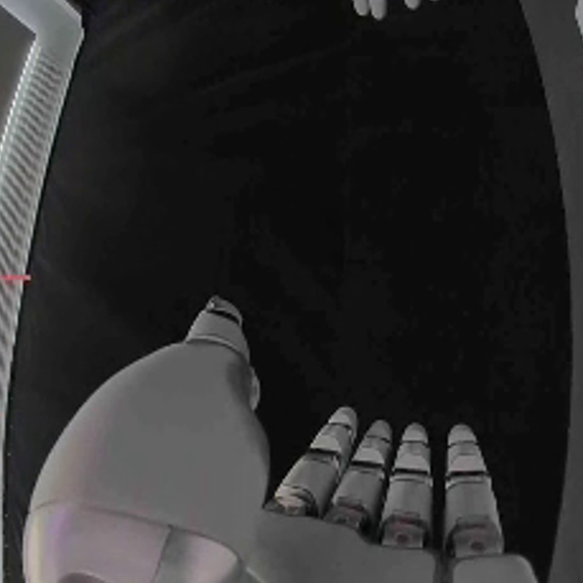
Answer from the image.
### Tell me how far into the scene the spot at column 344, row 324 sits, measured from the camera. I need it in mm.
637 mm.

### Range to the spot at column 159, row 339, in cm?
79.4 cm.

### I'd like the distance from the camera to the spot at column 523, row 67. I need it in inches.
22.6 in.

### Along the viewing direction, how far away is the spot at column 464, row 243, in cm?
57.7 cm.

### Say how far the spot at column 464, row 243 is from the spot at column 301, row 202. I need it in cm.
32.4 cm.

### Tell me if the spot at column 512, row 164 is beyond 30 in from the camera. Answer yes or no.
No.

